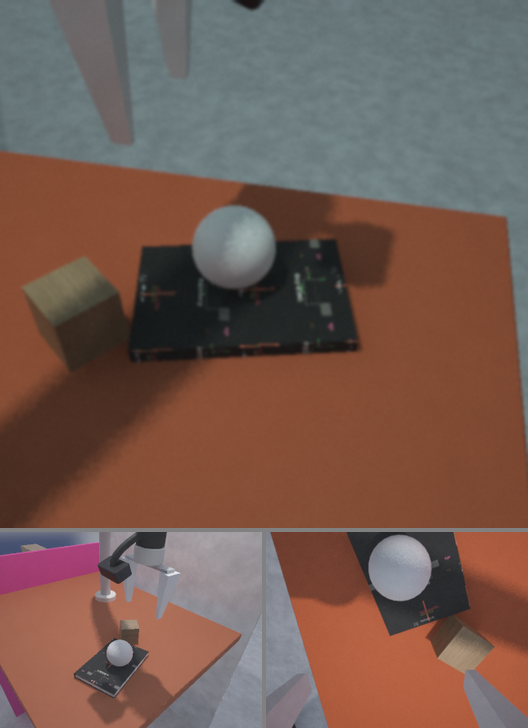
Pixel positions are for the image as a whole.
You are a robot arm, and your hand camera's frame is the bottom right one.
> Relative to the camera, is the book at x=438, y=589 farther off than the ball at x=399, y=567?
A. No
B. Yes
B.
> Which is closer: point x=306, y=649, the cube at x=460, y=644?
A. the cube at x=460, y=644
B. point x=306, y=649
A.
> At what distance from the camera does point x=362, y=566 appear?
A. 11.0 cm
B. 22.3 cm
B.
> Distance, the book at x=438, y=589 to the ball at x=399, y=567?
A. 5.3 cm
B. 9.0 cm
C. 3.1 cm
B.
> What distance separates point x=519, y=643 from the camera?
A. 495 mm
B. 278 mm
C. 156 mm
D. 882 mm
B.
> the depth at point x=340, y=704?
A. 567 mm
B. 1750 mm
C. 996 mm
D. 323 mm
D.
